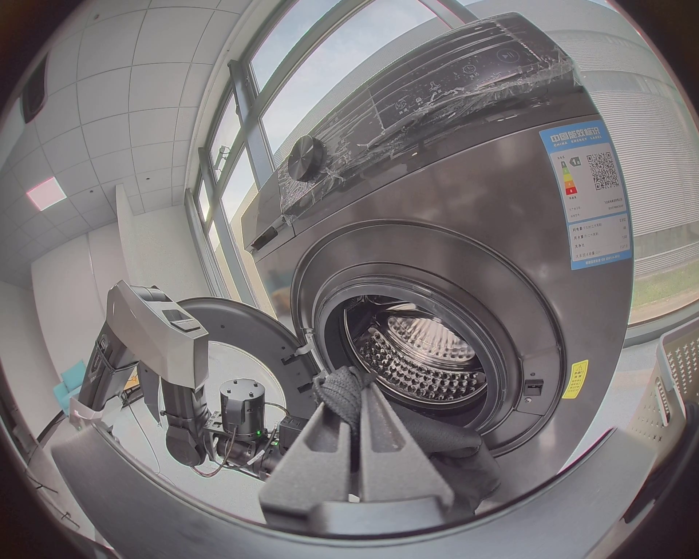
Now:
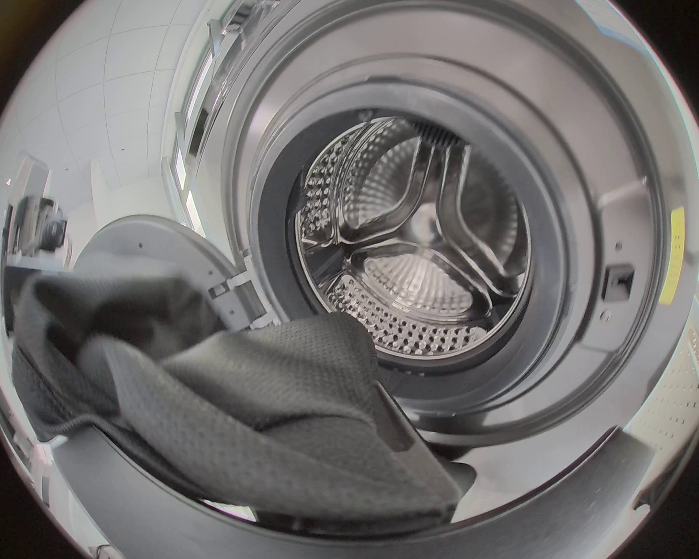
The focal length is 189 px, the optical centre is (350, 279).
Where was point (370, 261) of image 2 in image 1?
[392, 318]
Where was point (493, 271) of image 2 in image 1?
hidden
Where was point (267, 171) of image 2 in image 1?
[339, 301]
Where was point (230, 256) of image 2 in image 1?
[294, 331]
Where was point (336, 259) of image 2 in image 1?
[366, 319]
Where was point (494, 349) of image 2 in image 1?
[477, 402]
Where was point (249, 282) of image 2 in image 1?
[309, 351]
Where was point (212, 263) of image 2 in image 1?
[284, 340]
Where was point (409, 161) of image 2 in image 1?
hidden
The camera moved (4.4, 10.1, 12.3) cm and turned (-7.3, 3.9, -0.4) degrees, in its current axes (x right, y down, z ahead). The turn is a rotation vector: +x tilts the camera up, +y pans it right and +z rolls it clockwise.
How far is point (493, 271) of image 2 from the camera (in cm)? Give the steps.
Match in image 1: hidden, so can't triangulate
Depth by eye ≈ 33.8 cm
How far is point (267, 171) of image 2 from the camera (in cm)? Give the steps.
Match in image 1: (339, 301)
Lens distortion: too large to triangulate
Depth by eye ≈ 16.0 cm
